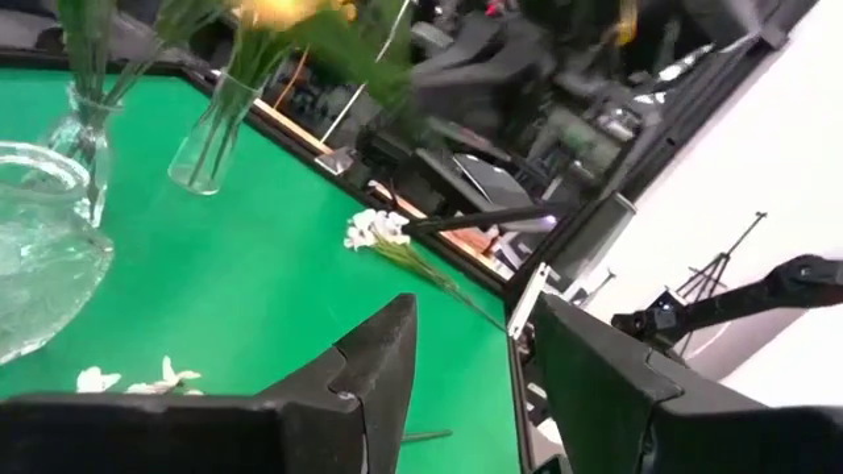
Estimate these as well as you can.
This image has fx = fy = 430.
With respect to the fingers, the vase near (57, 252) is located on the left.
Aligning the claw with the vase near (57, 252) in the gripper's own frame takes 20.4 cm left and 2.5 cm down.
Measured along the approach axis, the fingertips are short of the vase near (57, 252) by 11.0 cm.
